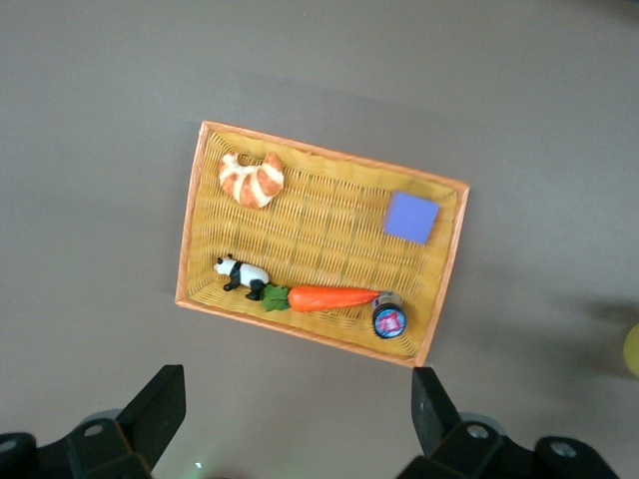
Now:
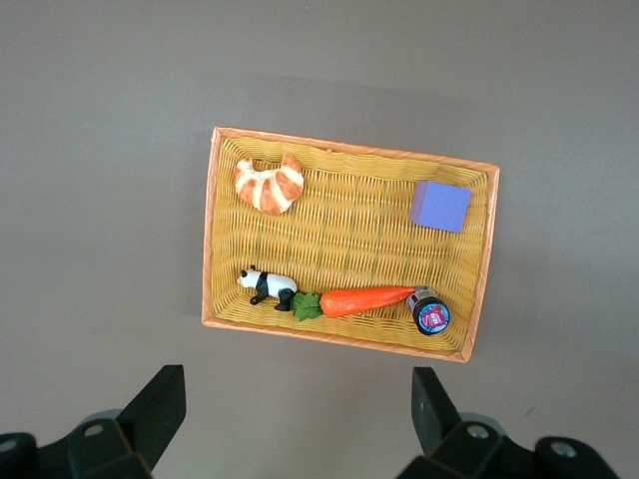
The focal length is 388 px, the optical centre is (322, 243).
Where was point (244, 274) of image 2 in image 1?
[219, 262]
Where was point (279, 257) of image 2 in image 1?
[255, 249]
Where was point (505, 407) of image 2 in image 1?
hidden
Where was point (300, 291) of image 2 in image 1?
[271, 283]
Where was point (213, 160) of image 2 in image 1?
[199, 151]
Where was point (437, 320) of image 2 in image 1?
[393, 326]
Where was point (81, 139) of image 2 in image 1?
[81, 117]
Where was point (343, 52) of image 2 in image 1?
[335, 59]
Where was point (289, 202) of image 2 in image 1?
[267, 198]
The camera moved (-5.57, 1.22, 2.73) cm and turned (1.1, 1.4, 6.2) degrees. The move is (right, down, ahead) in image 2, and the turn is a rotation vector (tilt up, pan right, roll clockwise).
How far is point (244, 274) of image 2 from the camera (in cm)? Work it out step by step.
In image 1: (219, 262)
Lens distortion: small
Corrected for the turn = (219, 262) rotated by (-1.1, -1.4, -6.2) degrees = (212, 281)
Disparity in x = 212 - 244 = -32 px
Pixels from centre = 212 - 322 = -110 px
Depth = (focal length * move right - pixels from centre * move ahead) / disparity = (388 * (-5.57) - (-110) * 2.73) / (-32) = (-2161.16 - (-300.3)) / (-32) = -1860.86 / (-32) = 58.2 cm
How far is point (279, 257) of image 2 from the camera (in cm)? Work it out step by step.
In image 1: (255, 249)
Lens distortion: small
Corrected for the turn = (255, 249) rotated by (-1.1, -1.4, -6.2) degrees = (247, 264)
Disparity in x = 247 - 279 = -32 px
Pixels from centre = 247 - 322 = -75 px
Depth = (focal length * move right - pixels from centre * move ahead) / disparity = (388 * (-5.57) - (-75) * 2.73) / (-32) = (-2161.16 - (-204.75)) / (-32) = -1956.41 / (-32) = 61.1 cm
